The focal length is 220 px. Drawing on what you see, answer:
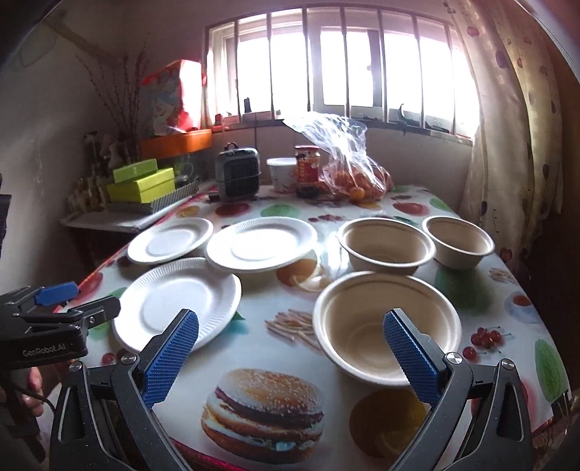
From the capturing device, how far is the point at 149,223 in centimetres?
53.0

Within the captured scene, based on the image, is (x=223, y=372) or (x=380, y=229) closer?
(x=223, y=372)

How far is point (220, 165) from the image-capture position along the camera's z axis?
50.5 cm

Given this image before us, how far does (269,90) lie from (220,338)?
0.841m

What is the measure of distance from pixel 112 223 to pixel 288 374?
0.677 m

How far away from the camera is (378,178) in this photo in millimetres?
557

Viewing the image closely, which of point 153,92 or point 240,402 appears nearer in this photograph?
point 240,402

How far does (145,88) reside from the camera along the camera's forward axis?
0.657 meters

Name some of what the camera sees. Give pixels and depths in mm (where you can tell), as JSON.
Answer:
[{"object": "table", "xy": [275, 362], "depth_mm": 181}, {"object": "curtain", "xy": [514, 144]}]

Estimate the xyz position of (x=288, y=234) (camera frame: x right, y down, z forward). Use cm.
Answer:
(-0.2, -2.0, 37.6)

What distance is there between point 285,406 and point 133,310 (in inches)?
8.63

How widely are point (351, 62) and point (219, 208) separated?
760mm

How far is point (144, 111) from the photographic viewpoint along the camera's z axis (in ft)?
2.354

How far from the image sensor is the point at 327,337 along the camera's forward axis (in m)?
0.158

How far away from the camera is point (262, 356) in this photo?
0.613 feet

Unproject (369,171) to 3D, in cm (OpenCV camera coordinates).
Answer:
(21.2, -19.6, 53.9)

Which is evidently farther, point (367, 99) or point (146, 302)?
point (367, 99)

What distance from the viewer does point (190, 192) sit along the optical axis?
692mm
